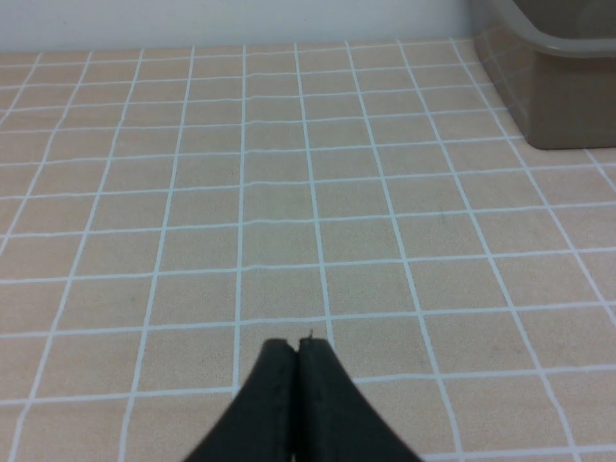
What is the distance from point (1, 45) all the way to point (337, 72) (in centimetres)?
29.4

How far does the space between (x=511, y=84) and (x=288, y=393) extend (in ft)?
1.215

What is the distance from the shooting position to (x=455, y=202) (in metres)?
0.347

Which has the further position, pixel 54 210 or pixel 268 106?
pixel 268 106

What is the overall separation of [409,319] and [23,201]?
23.7 cm

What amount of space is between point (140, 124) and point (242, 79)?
9.4cm

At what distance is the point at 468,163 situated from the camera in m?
0.377

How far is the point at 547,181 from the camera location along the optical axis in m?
0.364

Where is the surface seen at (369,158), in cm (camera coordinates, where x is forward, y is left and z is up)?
(38.0, -4.0, 4.7)

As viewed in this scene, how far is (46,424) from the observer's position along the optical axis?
0.773ft

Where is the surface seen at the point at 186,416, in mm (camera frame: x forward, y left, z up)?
(239, 51, -77)

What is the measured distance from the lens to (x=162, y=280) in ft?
0.976

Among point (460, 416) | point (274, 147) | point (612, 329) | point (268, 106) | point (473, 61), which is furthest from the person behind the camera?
point (473, 61)

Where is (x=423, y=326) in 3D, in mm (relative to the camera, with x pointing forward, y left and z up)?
(276, -54, -45)

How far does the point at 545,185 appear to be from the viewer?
362 mm

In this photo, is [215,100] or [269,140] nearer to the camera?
[269,140]

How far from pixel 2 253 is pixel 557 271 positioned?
0.968 feet

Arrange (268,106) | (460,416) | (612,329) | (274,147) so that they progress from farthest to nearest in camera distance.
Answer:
(268,106) → (274,147) → (612,329) → (460,416)

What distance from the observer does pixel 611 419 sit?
0.240 meters

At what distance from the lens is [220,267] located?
0.996ft

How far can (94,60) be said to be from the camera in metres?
0.480

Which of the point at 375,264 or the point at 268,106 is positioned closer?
the point at 375,264

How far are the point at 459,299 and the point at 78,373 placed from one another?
0.182 metres
